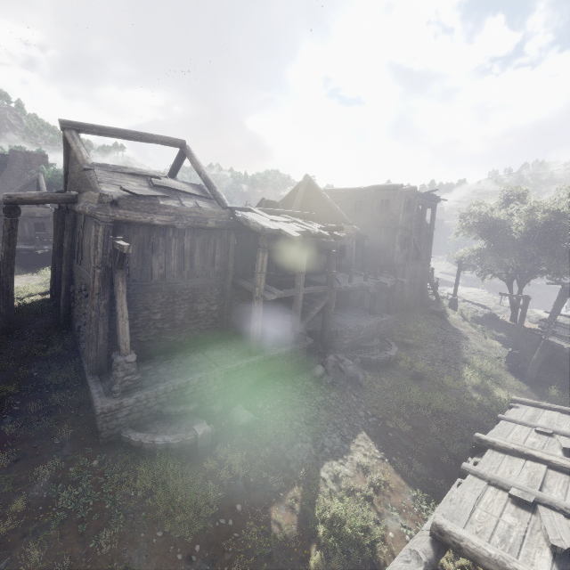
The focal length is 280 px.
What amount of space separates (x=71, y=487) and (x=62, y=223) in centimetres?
1175

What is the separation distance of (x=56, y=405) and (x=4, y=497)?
2885mm

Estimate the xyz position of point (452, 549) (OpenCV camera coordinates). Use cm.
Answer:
(324, 510, 550)

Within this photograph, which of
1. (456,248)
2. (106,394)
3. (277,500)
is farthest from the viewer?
(456,248)

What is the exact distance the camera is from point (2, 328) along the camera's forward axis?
1173cm

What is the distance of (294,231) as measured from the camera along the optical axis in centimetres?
1151

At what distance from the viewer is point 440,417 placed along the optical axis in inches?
492

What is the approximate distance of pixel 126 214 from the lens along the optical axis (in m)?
9.65

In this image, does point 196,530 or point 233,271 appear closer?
point 196,530

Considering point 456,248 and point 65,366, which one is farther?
point 456,248

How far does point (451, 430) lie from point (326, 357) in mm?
5957

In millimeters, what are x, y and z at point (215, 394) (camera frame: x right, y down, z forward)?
(-2566, 4037, 10461)

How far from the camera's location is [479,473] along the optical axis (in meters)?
7.17

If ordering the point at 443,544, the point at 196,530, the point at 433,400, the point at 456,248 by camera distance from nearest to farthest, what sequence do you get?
the point at 443,544 → the point at 196,530 → the point at 433,400 → the point at 456,248

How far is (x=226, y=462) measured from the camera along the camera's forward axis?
8.47m

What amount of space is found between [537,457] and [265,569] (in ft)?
24.9

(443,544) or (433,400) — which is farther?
(433,400)

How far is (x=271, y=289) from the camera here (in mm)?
12055

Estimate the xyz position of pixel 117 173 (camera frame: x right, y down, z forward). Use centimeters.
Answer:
(-630, -419, 1069)

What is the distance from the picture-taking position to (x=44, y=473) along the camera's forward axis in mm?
7312

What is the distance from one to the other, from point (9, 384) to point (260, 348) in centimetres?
871

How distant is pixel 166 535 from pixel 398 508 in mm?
6372

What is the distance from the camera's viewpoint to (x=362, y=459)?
952 centimetres
